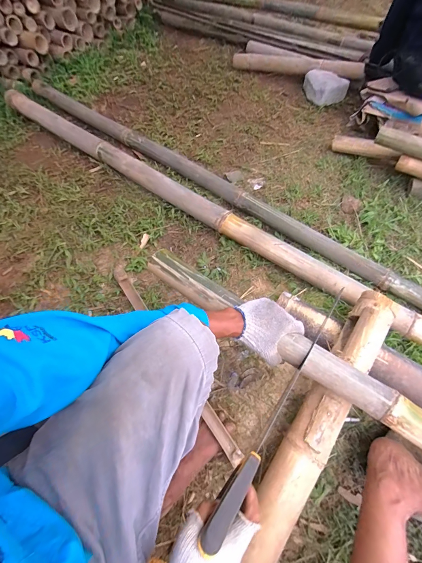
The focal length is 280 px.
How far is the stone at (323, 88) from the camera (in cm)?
139.7
